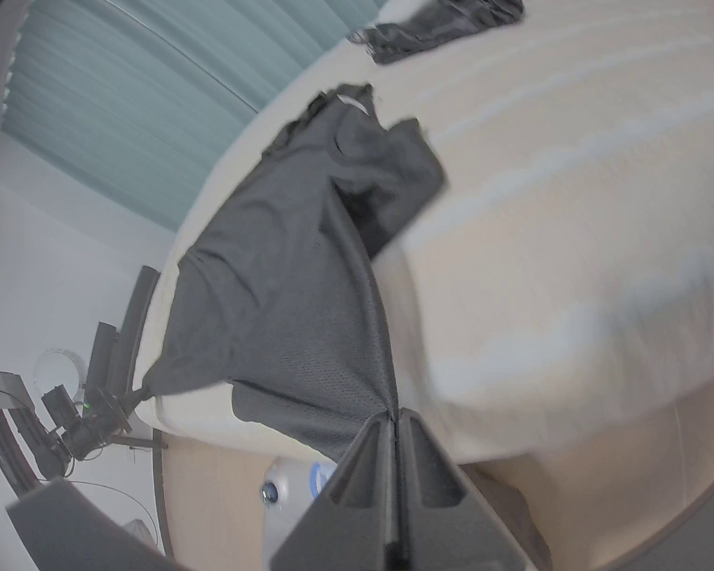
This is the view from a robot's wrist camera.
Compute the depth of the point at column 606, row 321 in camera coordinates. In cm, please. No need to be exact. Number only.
6
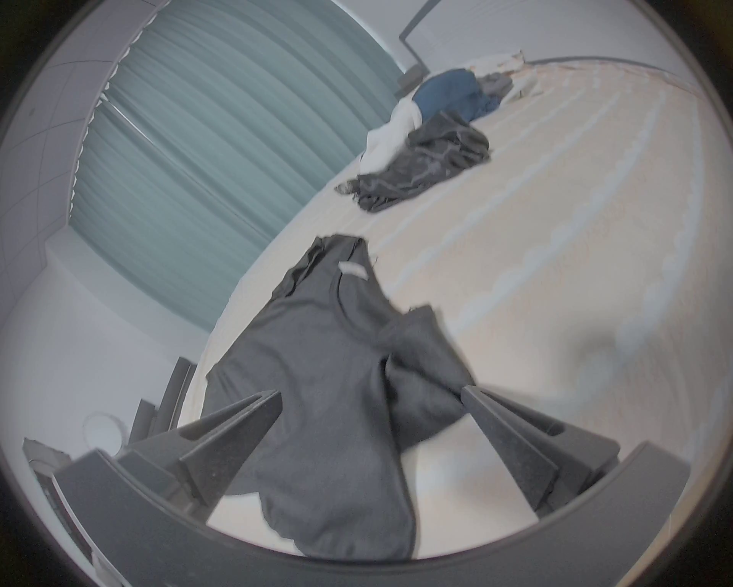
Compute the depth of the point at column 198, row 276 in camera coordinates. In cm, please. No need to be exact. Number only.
165
